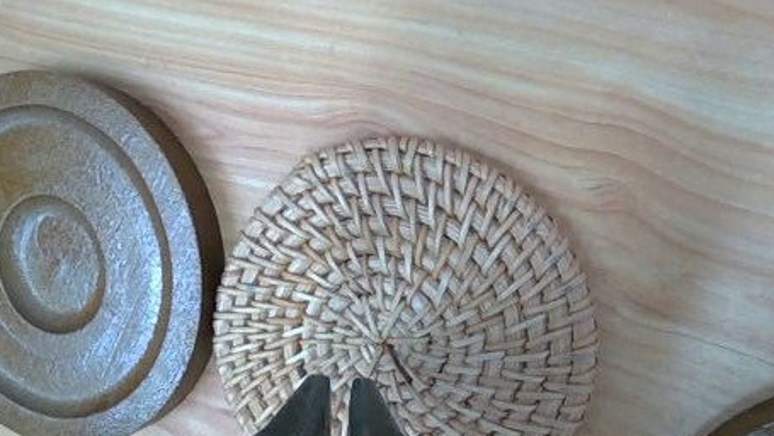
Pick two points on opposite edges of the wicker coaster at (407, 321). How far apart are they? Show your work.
Actual size ≈ 9.7 cm
Edges: (218, 343), (592, 305)
Size in pixels = √((592 - 218)² + (343 - 305)²) = 376 px
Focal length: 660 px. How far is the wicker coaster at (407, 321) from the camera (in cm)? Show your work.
Distance = focal length × actual size / size in pixels = 660 × 9.7 / 376 = 17.0 cm
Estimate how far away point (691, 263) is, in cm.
14.1
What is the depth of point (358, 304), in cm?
16.4
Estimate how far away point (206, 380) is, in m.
0.192
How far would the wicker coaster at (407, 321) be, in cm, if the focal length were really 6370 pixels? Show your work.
Distance = focal length × actual size / size in pixels = 6370 × 9.7 / 376 = 164.3 cm
